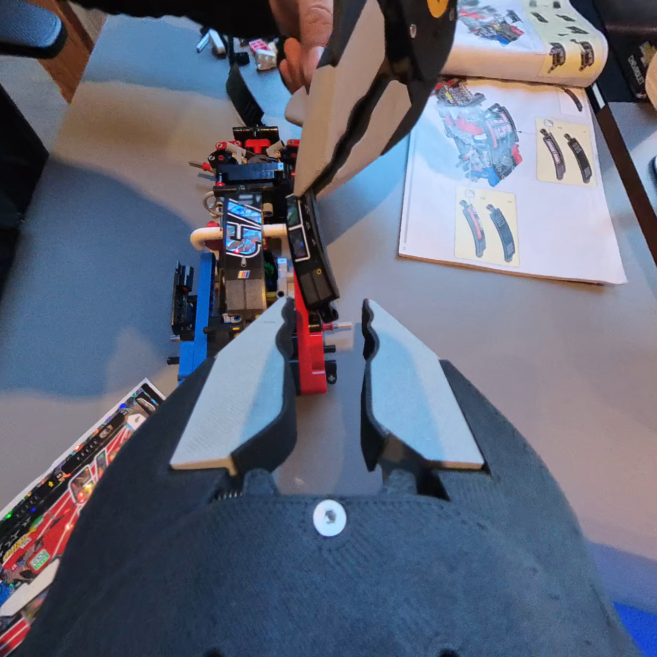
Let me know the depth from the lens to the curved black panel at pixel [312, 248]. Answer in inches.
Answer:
6 in
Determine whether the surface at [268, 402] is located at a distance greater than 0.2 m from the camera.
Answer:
No
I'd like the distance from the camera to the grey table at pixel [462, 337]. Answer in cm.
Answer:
23 cm
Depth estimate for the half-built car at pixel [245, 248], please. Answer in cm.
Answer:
17 cm
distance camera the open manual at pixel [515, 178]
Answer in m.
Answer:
0.28 m
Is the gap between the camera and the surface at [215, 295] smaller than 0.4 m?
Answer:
Yes
